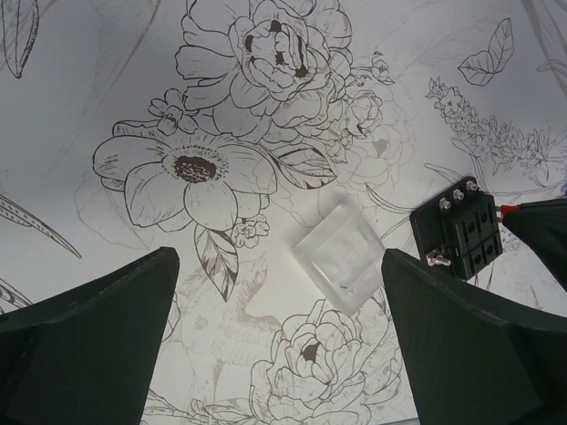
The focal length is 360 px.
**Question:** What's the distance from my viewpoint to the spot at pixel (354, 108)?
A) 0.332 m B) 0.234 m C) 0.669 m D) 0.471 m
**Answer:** B) 0.234 m

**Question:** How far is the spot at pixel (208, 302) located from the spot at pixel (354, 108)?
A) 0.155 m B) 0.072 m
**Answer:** A) 0.155 m

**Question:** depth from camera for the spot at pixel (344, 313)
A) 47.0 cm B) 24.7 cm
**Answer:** B) 24.7 cm

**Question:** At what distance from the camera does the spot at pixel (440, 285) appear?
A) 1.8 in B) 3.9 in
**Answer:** B) 3.9 in

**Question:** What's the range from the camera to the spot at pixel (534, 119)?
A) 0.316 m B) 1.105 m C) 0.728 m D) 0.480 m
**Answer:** A) 0.316 m

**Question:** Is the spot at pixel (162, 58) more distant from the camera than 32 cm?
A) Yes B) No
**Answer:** B) No

